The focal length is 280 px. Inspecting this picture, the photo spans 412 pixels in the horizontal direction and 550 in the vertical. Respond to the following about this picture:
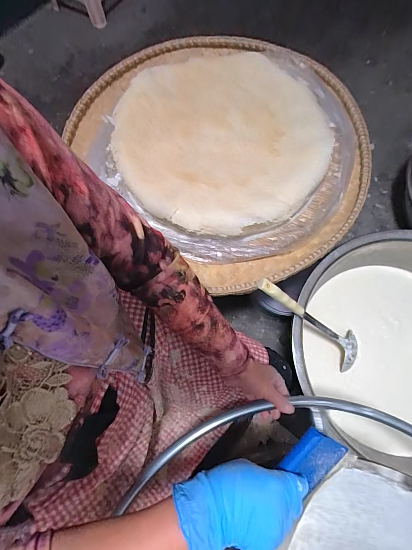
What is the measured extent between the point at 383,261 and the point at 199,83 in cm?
68.2

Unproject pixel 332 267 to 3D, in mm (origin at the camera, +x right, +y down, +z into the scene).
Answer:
(300, -19, 664)

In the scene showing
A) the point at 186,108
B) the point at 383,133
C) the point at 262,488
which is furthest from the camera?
the point at 383,133

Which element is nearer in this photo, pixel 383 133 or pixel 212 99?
pixel 212 99

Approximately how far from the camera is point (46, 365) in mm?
224

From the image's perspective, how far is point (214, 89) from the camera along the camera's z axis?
2.401 feet

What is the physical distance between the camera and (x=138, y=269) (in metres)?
0.346

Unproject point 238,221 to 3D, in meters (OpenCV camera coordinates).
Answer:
(0.070, -0.117, 0.609)

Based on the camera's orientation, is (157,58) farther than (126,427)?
Yes

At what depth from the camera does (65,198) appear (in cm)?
23.0

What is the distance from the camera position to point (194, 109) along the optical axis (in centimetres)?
74.9

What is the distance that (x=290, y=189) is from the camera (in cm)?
62.3

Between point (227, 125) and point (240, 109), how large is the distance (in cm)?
6.6

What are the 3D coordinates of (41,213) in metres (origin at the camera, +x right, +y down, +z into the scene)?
(-0.115, -0.043, 0.194)

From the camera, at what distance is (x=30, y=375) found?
217 millimetres

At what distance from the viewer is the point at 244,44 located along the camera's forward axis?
0.829 meters

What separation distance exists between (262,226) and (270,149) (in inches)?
7.90

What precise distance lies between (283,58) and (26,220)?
2.764 feet

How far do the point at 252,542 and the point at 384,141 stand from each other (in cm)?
133.6

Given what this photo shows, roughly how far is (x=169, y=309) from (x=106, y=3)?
2.438 m

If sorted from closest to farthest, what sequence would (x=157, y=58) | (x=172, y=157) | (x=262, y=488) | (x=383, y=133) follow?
(x=262, y=488) < (x=172, y=157) < (x=157, y=58) < (x=383, y=133)

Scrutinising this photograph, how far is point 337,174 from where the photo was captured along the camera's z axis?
2.268 ft

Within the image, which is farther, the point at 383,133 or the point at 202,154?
the point at 383,133
